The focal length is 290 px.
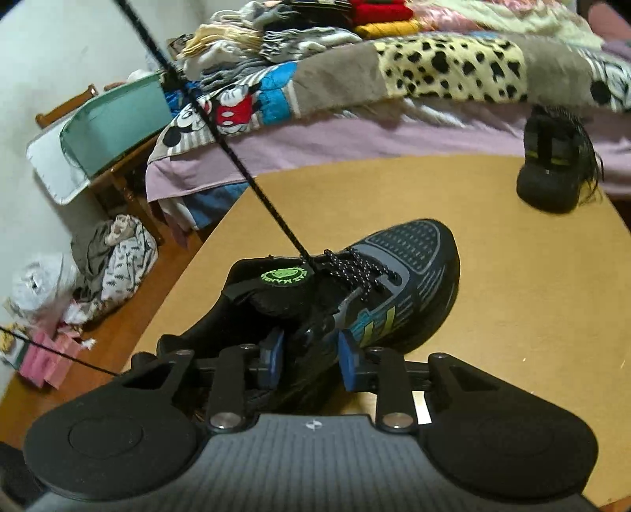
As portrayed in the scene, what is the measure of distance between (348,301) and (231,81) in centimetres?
64.7

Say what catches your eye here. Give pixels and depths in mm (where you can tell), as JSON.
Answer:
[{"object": "tan counter", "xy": [532, 315], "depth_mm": 206}, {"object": "shoe", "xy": [355, 284], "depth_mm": 189}, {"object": "black lace", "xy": [252, 181]}]

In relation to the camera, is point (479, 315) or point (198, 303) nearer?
point (479, 315)

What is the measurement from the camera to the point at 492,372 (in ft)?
0.616

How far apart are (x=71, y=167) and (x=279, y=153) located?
116.7 cm

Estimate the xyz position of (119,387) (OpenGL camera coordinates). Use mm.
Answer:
(-49, -31, -58)

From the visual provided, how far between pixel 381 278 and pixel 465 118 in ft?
1.494

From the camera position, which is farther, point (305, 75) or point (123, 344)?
point (123, 344)

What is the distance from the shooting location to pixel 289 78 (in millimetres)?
499

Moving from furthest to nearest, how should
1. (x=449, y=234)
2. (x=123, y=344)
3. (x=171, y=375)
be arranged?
(x=123, y=344), (x=449, y=234), (x=171, y=375)

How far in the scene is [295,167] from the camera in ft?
1.804

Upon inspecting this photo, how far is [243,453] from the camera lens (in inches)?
1.77

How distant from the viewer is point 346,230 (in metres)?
0.366

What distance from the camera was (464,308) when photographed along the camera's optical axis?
238 mm

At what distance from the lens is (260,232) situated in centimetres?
42.2

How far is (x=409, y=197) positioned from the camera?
14.92 inches

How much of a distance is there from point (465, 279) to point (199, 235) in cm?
70.4

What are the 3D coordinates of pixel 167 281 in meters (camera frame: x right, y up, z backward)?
(-0.531, -0.057, -0.996)
